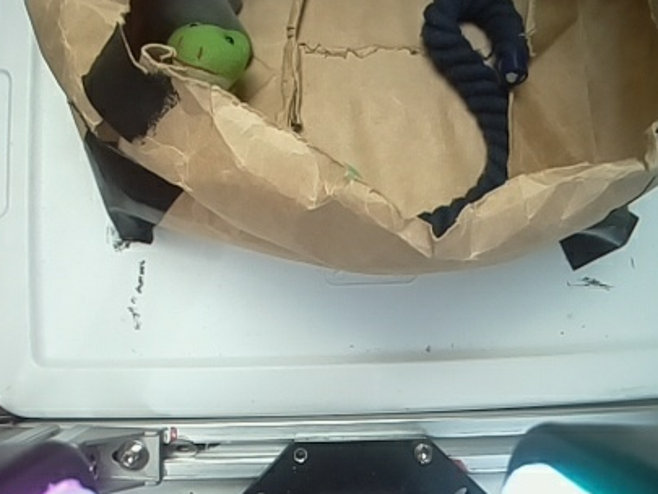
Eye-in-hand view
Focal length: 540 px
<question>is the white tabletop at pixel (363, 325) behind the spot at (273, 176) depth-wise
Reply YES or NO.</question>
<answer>YES</answer>
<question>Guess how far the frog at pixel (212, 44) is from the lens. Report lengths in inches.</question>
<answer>That's 9.6 in.</answer>
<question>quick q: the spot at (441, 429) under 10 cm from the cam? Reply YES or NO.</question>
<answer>NO</answer>
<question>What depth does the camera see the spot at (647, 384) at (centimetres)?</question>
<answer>The spot at (647, 384) sits about 27.6 cm away.</answer>
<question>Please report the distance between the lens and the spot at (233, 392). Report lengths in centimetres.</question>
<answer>Approximately 26.7 cm.</answer>
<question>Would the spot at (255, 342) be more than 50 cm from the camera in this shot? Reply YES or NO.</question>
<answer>NO</answer>
